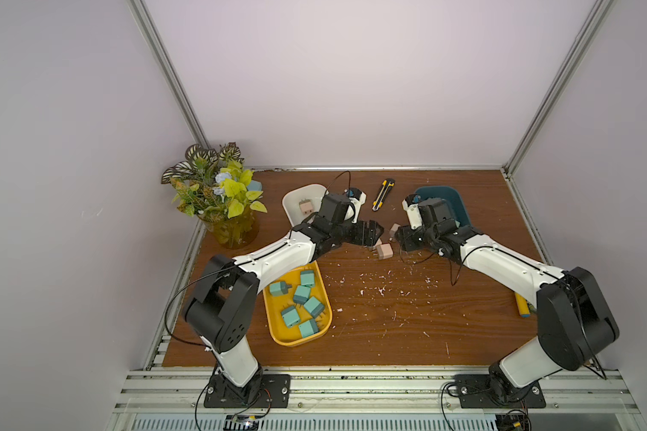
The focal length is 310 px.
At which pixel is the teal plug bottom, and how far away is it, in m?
(314, 307), 0.853 m
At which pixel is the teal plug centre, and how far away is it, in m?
(301, 294), 0.887 m
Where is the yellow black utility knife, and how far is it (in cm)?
(387, 185), 116.1 cm
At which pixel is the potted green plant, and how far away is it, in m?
(216, 186), 0.848 m
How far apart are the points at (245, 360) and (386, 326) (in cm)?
39.4
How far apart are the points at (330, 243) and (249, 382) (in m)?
0.333
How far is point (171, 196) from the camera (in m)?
0.835
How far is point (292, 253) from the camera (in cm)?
58.8
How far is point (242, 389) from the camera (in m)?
0.634
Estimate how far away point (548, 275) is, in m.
0.486
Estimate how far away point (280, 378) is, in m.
0.768
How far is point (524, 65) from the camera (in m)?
0.971
